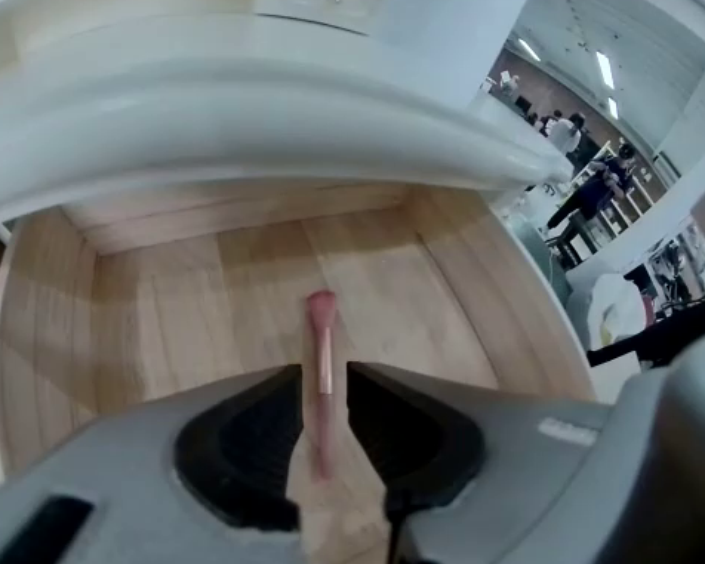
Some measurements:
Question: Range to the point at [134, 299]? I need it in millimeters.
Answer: 115 mm.

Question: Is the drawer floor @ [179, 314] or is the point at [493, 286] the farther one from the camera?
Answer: The point at [493, 286].

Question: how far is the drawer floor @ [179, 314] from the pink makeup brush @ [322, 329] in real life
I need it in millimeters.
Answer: 102 mm.

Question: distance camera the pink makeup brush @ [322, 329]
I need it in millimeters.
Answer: 159 mm.

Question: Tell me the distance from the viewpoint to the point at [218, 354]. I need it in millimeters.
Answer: 128 mm.

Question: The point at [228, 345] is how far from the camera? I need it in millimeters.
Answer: 133 mm.

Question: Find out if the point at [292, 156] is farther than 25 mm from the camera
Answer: Yes.

